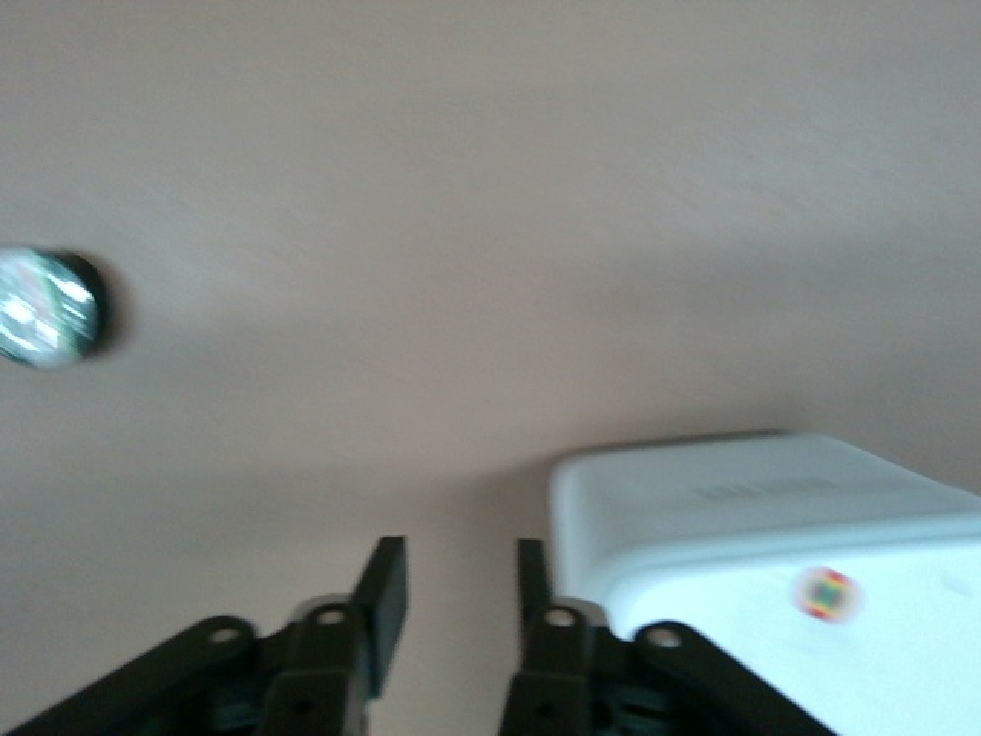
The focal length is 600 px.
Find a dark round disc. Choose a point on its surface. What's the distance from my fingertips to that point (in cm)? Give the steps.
Where the fingertips would meet: at (457, 599), depth ≈ 16.4 cm
Dark round disc: at (45, 307), depth ≈ 25.8 cm
Ahead = object depth - fingertip depth = 25.8 - 16.4 = 9.4 cm
Right of the fingertips ≈ -18.7 cm
Down from the fingertips ≈ -9.2 cm
Total distance = √(ahead² + right² + down²) = √(9.4² + (-18.7)² + (-9.2)²) = 22.9 cm
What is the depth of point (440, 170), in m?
0.270
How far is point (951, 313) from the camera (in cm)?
28.7
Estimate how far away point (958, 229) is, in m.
0.279
